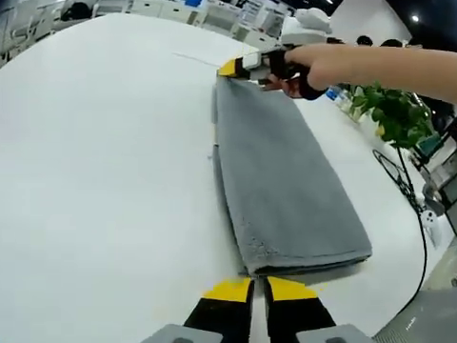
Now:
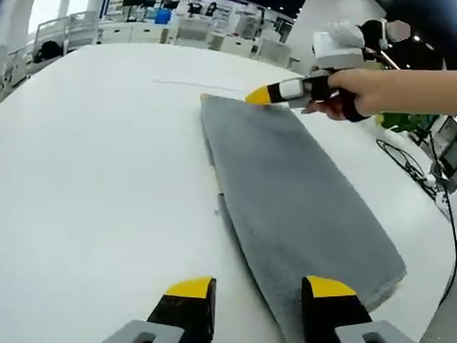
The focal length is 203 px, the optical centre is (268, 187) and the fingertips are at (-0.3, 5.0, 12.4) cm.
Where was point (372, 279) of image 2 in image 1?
[338, 248]
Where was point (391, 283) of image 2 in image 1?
[356, 255]
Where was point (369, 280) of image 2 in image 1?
[335, 248]
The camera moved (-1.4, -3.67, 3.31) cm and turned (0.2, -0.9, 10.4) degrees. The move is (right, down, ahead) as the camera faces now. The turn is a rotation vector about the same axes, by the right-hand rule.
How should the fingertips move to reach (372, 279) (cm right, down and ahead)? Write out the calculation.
Same point in image 1: (338, 248)
Lens distortion: too large to triangulate
Estimated depth: about 15.6 cm
Right of the camera: about 9.7 cm
Down from the camera: about 8.6 cm
Offset = (right, down, depth) - fingertips = (9.7, 8.6, 15.6) - (-0.3, 5.0, 12.4) = (10.0, 3.6, 3.2) cm
Between the fingers? no
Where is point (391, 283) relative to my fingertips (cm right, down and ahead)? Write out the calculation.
Same point in image 1: (356, 255)
Lens distortion: too large to triangulate
Estimated depth: about 15.7 cm
Right of the camera: about 12.3 cm
Down from the camera: about 9.5 cm
Offset = (right, down, depth) - fingertips = (12.3, 9.5, 15.7) - (-0.3, 5.0, 12.4) = (12.6, 4.5, 3.3) cm
Between the fingers? no
